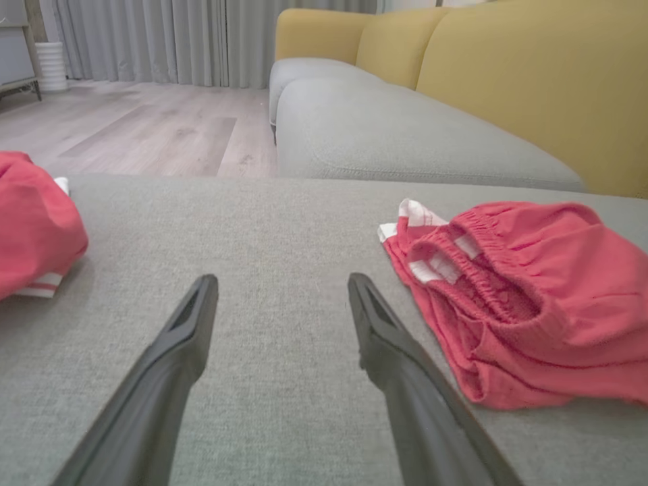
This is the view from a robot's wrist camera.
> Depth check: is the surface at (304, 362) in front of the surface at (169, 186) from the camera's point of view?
yep
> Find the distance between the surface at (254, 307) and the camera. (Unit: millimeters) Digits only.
196
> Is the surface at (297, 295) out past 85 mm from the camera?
yep
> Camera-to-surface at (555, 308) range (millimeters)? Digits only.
159
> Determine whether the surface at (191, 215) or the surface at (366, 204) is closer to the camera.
surface at (191, 215)
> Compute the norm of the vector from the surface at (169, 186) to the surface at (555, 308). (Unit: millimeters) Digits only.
342
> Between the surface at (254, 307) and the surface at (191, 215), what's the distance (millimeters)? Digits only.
133
